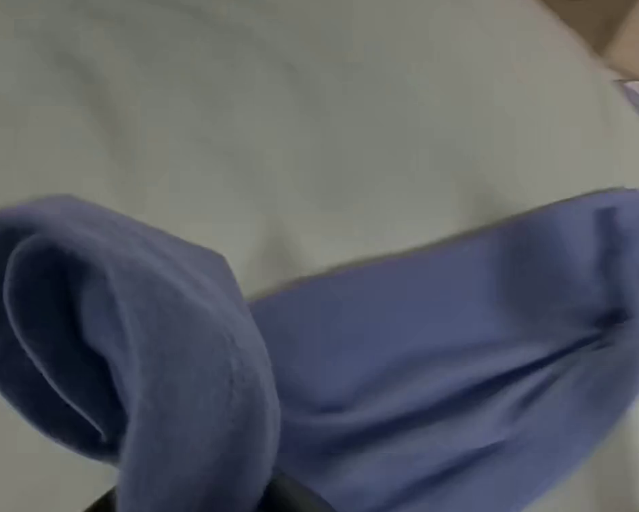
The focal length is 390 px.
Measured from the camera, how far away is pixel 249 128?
0.839 feet

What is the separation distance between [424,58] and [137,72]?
271mm

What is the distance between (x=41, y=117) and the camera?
223 mm

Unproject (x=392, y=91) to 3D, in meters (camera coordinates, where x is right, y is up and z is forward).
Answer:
(0.067, 0.138, 0.313)

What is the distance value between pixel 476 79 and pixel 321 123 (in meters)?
0.210

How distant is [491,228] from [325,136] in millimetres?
135

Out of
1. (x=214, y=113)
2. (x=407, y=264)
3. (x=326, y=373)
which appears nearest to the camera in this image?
(x=326, y=373)

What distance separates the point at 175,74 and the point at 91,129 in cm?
8.3

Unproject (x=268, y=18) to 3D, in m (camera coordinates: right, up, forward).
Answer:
(-0.036, 0.232, 0.332)

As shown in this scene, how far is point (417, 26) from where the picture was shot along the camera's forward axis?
39.0 cm

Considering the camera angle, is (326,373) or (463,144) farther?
(463,144)

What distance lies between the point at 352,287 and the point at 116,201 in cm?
14.6

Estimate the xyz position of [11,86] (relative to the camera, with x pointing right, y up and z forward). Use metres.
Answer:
(-0.248, 0.154, 0.232)

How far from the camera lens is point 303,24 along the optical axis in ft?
1.104

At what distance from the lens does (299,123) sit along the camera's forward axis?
26.9 centimetres

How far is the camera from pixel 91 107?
0.236 metres

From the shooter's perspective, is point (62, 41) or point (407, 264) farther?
point (62, 41)

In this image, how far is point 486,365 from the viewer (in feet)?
0.644

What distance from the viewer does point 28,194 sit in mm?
194

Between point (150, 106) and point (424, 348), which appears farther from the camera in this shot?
point (150, 106)

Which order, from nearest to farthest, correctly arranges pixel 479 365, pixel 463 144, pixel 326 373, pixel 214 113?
pixel 326 373, pixel 479 365, pixel 214 113, pixel 463 144

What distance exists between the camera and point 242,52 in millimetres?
296

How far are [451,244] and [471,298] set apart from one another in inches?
1.72
